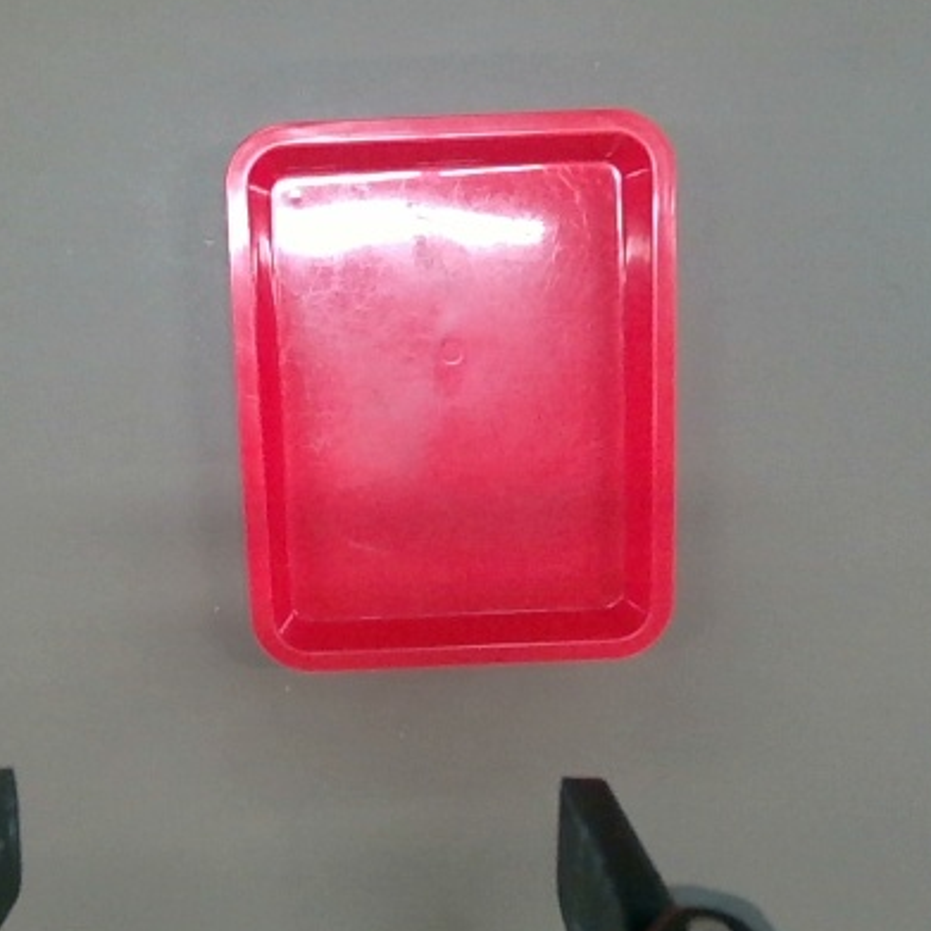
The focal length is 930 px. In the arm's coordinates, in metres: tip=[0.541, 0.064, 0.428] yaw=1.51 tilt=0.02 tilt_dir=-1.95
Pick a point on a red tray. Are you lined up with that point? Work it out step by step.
Red tray: pixel (451, 391)
Going straight down, the gripper lands at: (347, 479)
Offset right in the image ≈ 0.067 m
Offset up in the image ≈ 0.056 m
Image right, in the arm's axes = (cos(yaw), sin(yaw)) = (cos(1.51), sin(1.51)) = (0.061, 0.998)
Image up, in the arm's axes = (-sin(yaw), cos(yaw)) = (-0.998, 0.061)
Move = offset right × image right + offset up × image up = 0.067 × (0.061, 0.998) + 0.056 × (-0.998, 0.061) = (-0.052, 0.070) m
Target = tip + move = (0.541, 0.064) + (-0.052, 0.070) = (0.489, 0.134) m
Length of the move = √((-0.052)² + 0.070²) = 0.087 m
Lined up (within 0.02 m)? 0.087 ≥ 0.02, so no
